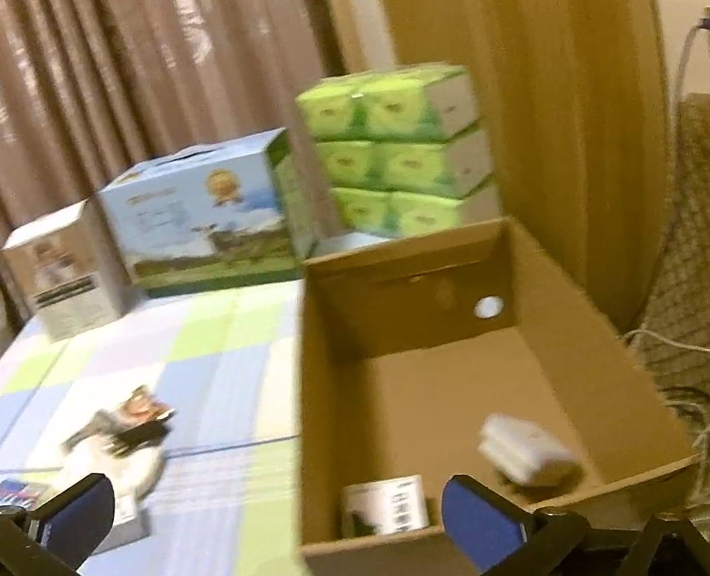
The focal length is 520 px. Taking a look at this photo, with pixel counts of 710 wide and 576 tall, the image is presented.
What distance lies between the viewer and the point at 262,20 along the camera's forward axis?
1.49 m

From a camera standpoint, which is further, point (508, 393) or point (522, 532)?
point (508, 393)

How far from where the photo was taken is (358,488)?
1.264ft

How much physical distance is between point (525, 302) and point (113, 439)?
45.0 centimetres

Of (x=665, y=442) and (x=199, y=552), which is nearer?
(x=665, y=442)

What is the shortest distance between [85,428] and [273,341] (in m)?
0.26

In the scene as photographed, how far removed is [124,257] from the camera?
813mm

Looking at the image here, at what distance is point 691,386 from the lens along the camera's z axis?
2.653 ft

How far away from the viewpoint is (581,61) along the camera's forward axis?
80.6cm

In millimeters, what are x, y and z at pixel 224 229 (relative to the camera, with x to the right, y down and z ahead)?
(-190, -89, 766)

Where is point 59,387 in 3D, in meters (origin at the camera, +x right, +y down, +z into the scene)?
(-0.419, 0.136, 0.663)

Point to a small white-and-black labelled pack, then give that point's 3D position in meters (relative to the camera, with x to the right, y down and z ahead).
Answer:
(387, 504), at (0.027, 0.157, 0.368)

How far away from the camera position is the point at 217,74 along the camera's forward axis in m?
1.49

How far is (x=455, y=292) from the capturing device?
0.55m

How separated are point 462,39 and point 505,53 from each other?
0.251 ft

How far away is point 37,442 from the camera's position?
56.4 cm

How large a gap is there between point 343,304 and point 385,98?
1.038ft

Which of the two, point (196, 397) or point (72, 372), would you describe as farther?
point (72, 372)
